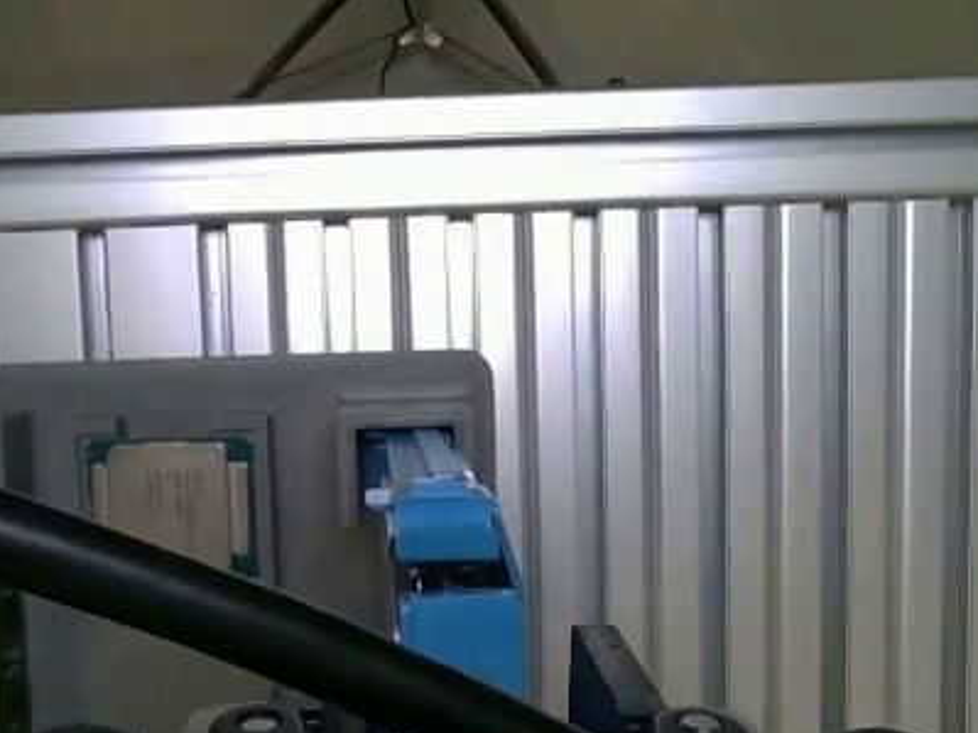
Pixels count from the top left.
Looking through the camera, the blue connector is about 15.8 centimeters away.
